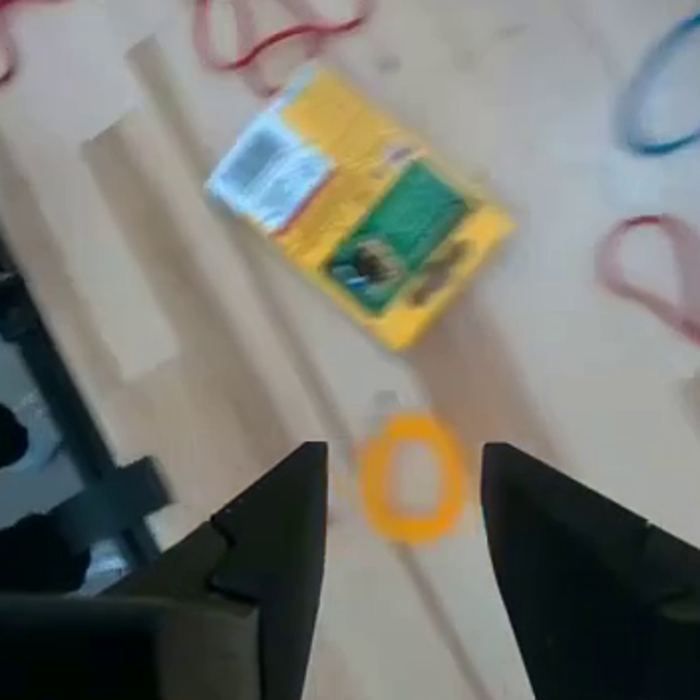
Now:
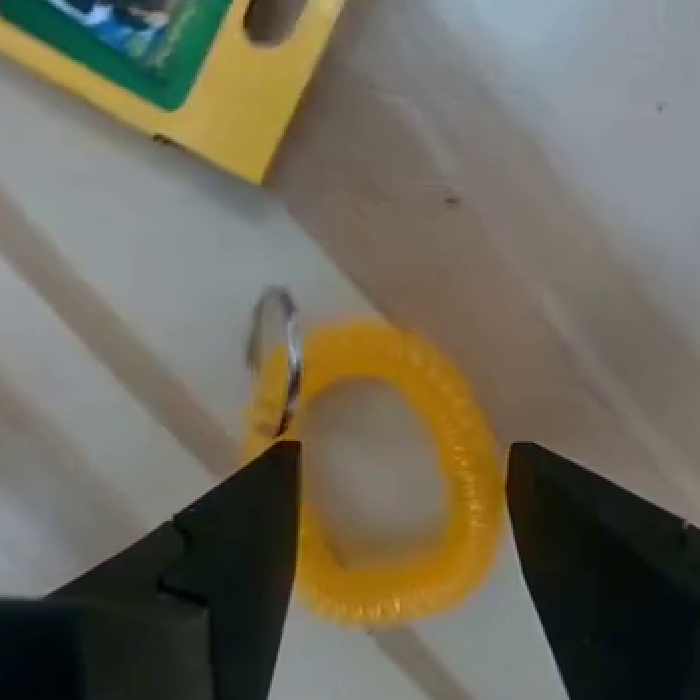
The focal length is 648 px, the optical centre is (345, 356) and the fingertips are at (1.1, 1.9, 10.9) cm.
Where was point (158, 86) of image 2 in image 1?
[374, 309]
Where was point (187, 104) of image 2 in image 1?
[384, 318]
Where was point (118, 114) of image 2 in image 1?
[353, 316]
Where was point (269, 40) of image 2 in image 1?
[420, 305]
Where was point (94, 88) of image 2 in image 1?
[349, 305]
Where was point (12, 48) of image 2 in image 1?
[323, 287]
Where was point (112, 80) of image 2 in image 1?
[357, 303]
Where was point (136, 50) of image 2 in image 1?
[370, 294]
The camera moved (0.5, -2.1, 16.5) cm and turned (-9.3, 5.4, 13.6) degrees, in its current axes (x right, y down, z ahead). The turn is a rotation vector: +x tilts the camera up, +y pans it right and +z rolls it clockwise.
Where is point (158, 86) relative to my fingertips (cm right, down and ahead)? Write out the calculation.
In image 1: (374, 309)
Lens distortion: small
Corrected for the turn = (374, 309) rotated by (9.3, -5.4, -13.6) degrees = (288, 203)
Shift in x = 288 - 158 = 130 px
Pixels from centre = 288 - 345 = -57 px
Depth = (focal length * move right - pixels from centre * move ahead) / shift = (648 * 0.5 - (-57) * 16.5) / 130 = (324 - (-940.5)) / 130 = 1264.5 / 130 = 9.7 cm
Right of the camera = (x - centre x) * depth / focal length = (158 - 345) * 9.7 / 648 = -2.8 cm
Down from the camera = (y - centre y) * depth / focal length = (86 - 356) * 9.7 / 648 = -4.0 cm
Offset = (right, down, depth) - fingertips = (-2.8, -4.0, 9.7) - (1.1, 1.9, 10.9) = (-3.9, -5.9, -1.2) cm
Is that point where the fingertips would close? no
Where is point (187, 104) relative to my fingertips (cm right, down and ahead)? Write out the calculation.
In image 1: (384, 318)
Lens distortion: small
Corrected for the turn = (384, 318) rotated by (9.3, -5.4, -13.6) degrees = (301, 210)
Shift in x = 301 - 187 = 114 px
Pixels from centre = 301 - 345 = -44 px
Depth = (focal length * move right - pixels from centre * move ahead) / shift = (648 * 0.5 - (-44) * 16.5) / 114 = (324 - (-726)) / 114 = 1050 / 114 = 9.2 cm
Right of the camera = (x - centre x) * depth / focal length = (187 - 345) * 9.2 / 648 = -2.2 cm
Down from the camera = (y - centre y) * depth / focal length = (104 - 356) * 9.2 / 648 = -3.6 cm
Offset = (right, down, depth) - fingertips = (-2.2, -3.6, 9.2) - (1.1, 1.9, 10.9) = (-3.3, -5.5, -1.7) cm
Is that point where the fingertips would close? no
